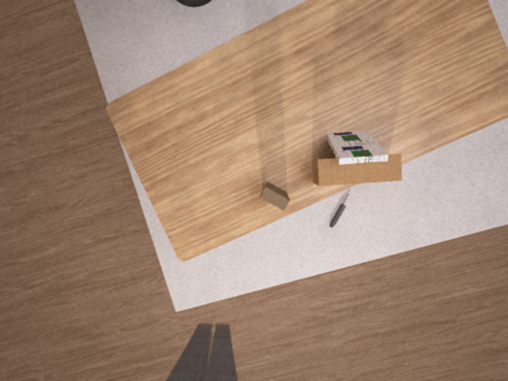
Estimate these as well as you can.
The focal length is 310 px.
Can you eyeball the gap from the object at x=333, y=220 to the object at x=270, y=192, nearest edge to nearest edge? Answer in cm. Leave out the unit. 8.4
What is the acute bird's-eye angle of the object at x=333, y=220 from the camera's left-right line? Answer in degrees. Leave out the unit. 62
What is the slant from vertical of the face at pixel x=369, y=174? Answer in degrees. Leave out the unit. 90
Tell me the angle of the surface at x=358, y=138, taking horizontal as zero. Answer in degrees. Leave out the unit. 66
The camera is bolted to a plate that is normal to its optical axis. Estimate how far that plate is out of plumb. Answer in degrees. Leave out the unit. 84
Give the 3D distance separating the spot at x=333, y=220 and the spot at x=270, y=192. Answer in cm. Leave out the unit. 15.4
